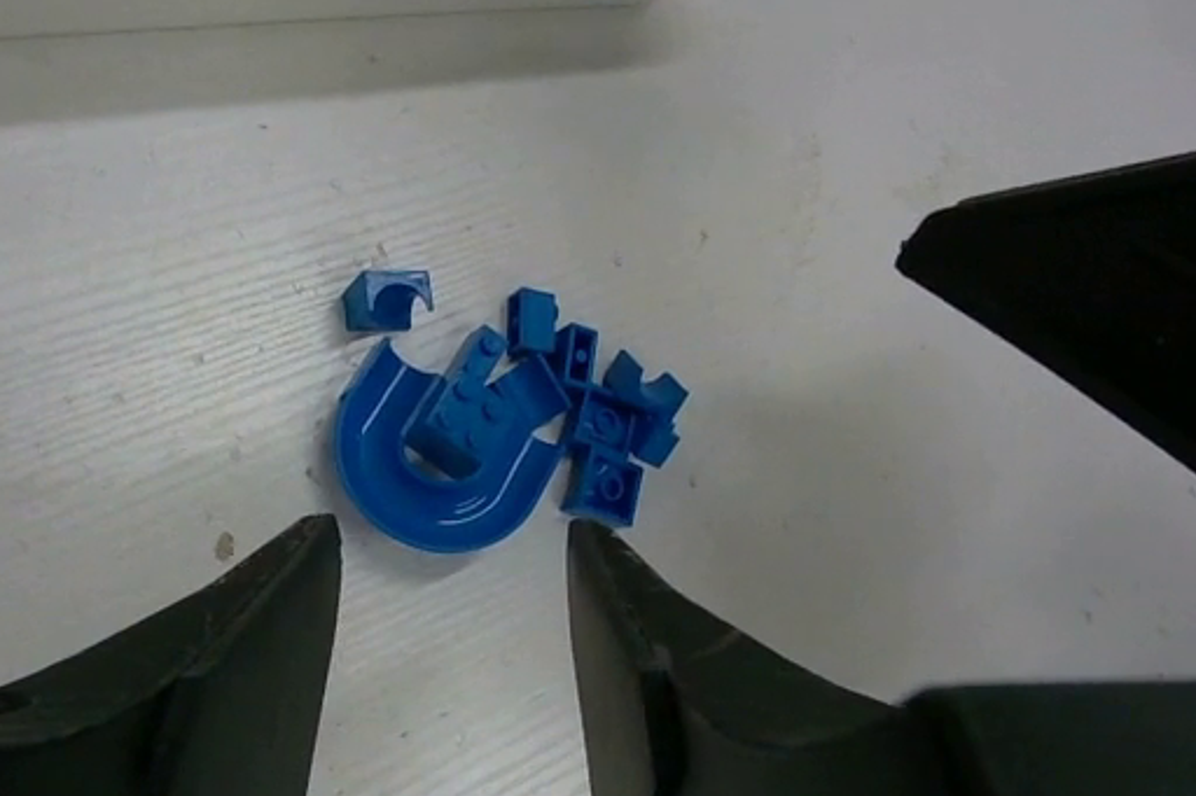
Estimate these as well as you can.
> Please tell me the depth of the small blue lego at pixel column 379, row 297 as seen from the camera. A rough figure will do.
About 8 inches.
